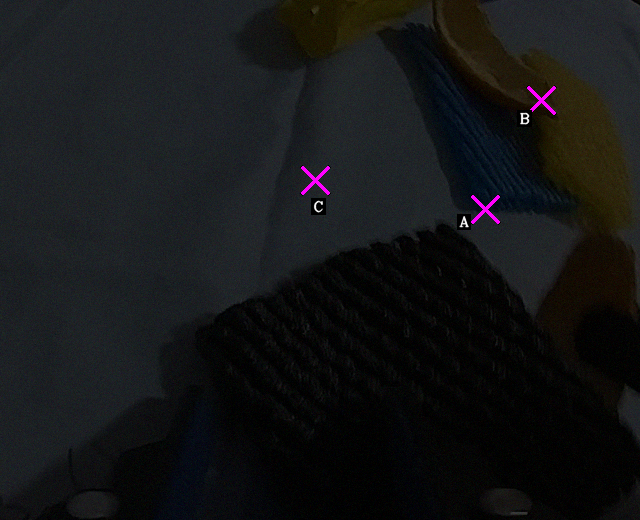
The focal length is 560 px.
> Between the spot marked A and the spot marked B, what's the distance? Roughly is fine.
It's about 5 cm.
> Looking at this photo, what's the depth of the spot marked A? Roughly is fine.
The depth is 19 cm.
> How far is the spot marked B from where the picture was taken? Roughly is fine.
It's roughly 20 cm from the lens.
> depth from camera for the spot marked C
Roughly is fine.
It's roughly 17 cm from the lens.
